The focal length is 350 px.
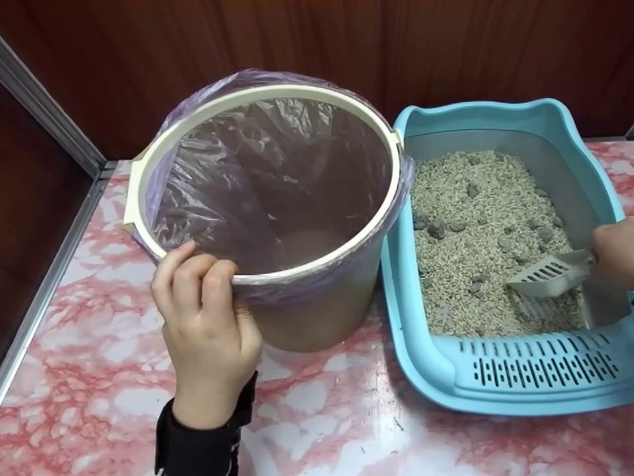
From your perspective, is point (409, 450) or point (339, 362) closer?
point (409, 450)

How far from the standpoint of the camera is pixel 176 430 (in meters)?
0.29

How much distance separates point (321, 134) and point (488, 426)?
1.409 feet

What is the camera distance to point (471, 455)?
0.42m

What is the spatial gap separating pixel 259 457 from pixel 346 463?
11.2cm

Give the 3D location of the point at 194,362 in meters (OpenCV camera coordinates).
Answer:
(-0.095, 0.097, 0.281)

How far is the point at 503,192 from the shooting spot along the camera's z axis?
1.971 ft

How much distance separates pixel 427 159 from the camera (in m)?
0.66

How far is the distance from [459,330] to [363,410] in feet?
0.59

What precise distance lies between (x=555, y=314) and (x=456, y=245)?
17.8 centimetres

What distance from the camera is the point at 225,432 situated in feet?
0.98

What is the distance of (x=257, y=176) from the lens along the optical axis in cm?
48.4

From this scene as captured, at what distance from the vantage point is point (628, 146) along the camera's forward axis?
2.151 feet

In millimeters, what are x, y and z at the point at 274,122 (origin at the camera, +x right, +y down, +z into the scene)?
(-50, -141, 433)

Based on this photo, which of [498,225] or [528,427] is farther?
[498,225]

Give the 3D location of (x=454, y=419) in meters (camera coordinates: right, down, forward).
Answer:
(0.183, 0.241, 0.444)

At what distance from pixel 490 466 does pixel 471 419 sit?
54 millimetres

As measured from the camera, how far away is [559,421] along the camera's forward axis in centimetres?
42.3

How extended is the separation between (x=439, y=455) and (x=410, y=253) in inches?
10.15

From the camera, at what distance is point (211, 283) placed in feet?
0.86
